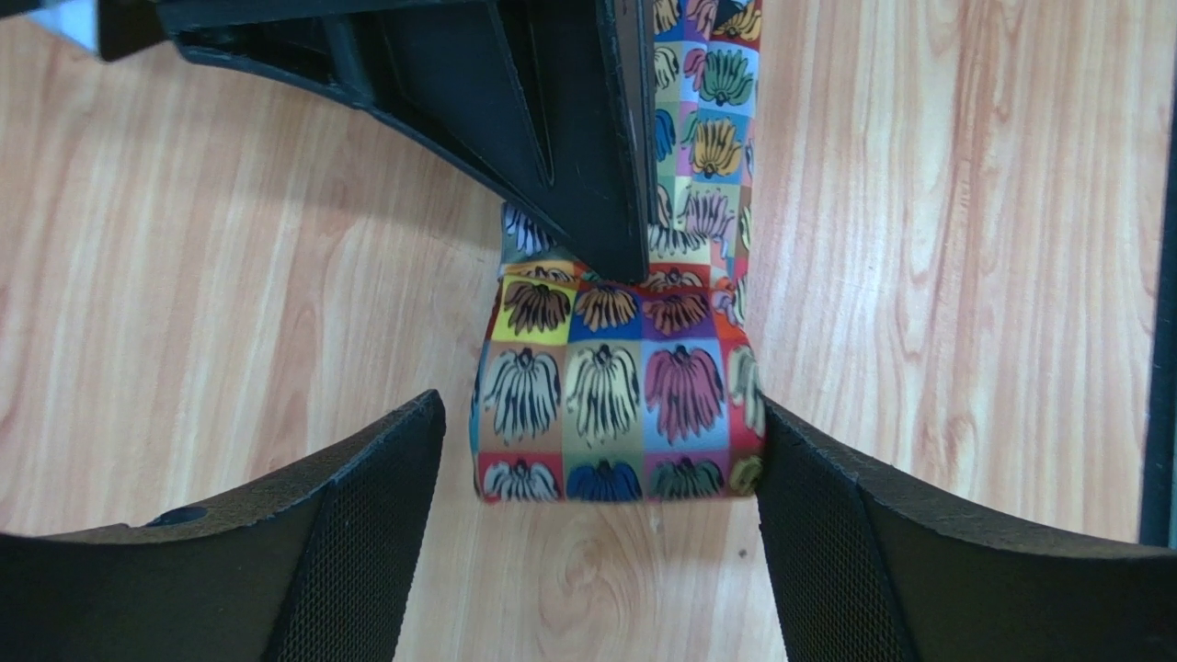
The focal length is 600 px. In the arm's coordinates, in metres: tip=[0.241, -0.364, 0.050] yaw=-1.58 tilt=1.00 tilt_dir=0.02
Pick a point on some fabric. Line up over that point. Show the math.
Fabric: pixel (619, 403)
Spot straight below the gripper: (593, 412)
Offset right in the image: about 0.006 m
Offset up in the image: about 0.002 m
Image right, in the arm's axes = (cos(yaw), sin(yaw)) = (cos(-1.58), sin(-1.58)) = (-0.009, -1.000)
Image up, in the arm's axes = (-sin(yaw), cos(yaw)) = (1.000, -0.009)
Move = offset right * image right + offset up * image up = 0.006 * (-0.009, -1.000) + 0.002 * (1.000, -0.009) = (0.002, -0.006) m
Goal = tip + move = (0.241, -0.364) + (0.002, -0.006) = (0.243, -0.370) m
Distance to move = sqrt(0.002^2 + (-0.006)^2) = 0.006 m
Lined up already (within 0.02 m)? 0.006 < 0.02, so yes
